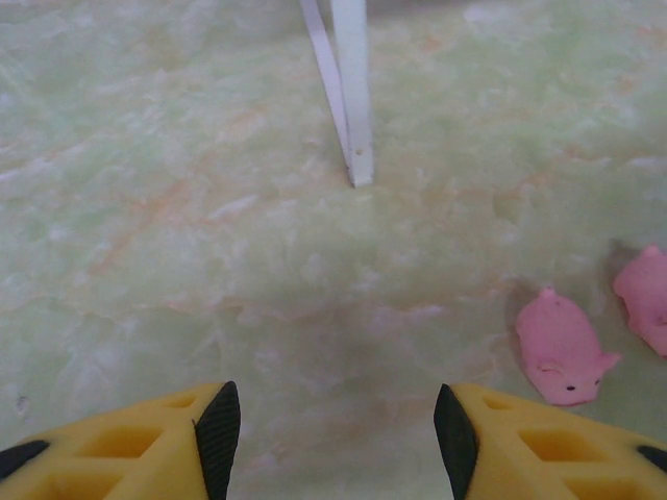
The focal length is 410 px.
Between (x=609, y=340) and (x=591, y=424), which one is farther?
(x=609, y=340)

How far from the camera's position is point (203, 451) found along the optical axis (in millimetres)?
72

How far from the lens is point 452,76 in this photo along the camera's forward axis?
265mm

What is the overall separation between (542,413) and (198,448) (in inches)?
2.40

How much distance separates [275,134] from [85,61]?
169 millimetres

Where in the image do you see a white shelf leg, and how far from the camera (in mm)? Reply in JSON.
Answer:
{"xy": [349, 94], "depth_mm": 172}

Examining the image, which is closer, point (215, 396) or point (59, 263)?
point (215, 396)

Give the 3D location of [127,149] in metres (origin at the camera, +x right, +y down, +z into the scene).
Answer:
(-0.134, -0.065, 0.265)

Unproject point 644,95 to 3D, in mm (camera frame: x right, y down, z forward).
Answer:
(189, -94, 246)

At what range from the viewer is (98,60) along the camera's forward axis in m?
0.302

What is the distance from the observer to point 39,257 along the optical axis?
0.784 feet

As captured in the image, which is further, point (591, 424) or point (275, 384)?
point (275, 384)

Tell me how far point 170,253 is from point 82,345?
65 mm

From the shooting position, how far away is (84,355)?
0.212 meters

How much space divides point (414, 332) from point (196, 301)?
115 millimetres

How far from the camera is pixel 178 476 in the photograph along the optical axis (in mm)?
61

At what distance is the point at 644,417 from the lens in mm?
178

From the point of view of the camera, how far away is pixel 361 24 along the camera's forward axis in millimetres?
144
